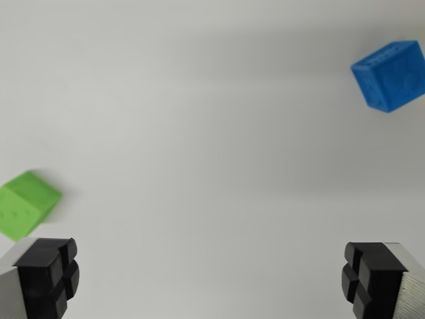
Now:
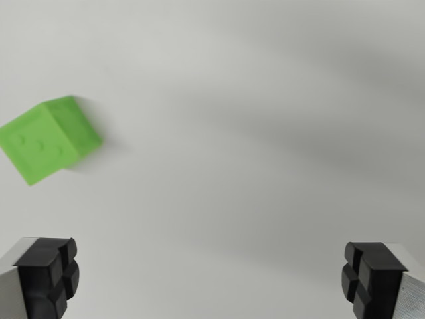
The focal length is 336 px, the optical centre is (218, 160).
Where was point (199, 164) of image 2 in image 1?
[137, 186]
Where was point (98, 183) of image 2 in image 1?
[73, 225]
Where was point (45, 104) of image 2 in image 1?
[6, 186]
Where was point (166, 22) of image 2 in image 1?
[70, 96]
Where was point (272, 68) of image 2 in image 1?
[158, 98]
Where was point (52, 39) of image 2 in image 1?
[1, 137]
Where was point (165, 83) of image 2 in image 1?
[88, 137]
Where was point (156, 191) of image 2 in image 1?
[116, 217]
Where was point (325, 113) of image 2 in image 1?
[211, 116]
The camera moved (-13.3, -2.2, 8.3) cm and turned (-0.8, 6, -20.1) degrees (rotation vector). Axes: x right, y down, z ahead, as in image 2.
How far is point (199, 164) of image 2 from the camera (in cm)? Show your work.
Match in image 1: (137, 186)
Lens distortion: small
Without the rotation = (137, 186) rotated by (0.8, -6, 20.1) degrees = (96, 146)
Disparity in x = 96 - 199 = -103 px
Pixels from centre = 96 - 218 = -122 px
Depth = (focal length × move right - pixels from centre × move ahead) / disparity = (336 × (-13.3) - (-122) × 8.3) / (-103) = (-4468.8 - (-1012.6)) / (-103) = -3456.2 / (-103) = 33.6 cm
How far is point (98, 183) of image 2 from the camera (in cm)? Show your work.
Match in image 1: (73, 225)
Lens distortion: small
Without the rotation = (73, 225) rotated by (0.8, -6, 20.1) degrees = (16, 161)
Disparity in x = 16 - 98 = -82 px
Pixels from centre = 16 - 218 = -202 px
Depth = (focal length × move right - pixels from centre × move ahead) / disparity = (336 × (-13.3) - (-202) × 8.3) / (-82) = (-4468.8 - (-1676.6)) / (-82) = -2792.2 / (-82) = 34.1 cm
